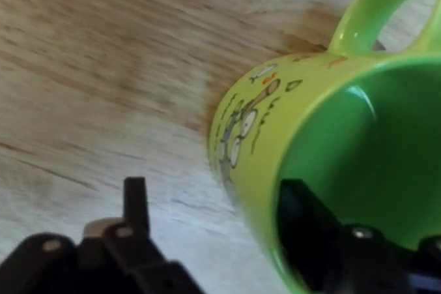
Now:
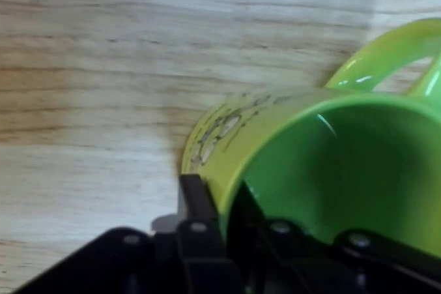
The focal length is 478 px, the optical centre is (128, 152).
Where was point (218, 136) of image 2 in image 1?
moved
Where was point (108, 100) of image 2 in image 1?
out of view
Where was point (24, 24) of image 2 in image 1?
out of view
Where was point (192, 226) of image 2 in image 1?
on the gripper
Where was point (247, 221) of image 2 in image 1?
on the gripper
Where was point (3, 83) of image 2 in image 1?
out of view
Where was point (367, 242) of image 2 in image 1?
on the gripper
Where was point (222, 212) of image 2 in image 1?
on the gripper
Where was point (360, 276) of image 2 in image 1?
on the gripper
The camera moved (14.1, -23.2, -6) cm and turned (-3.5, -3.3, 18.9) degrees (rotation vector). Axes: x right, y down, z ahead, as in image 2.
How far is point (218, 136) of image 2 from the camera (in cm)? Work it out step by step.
In image 1: it moved, so can't triangulate
Depth by eye ≈ 17.4 cm
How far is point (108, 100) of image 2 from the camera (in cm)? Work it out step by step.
In image 1: out of view, so can't triangulate
Depth by eye ≈ 22.7 cm
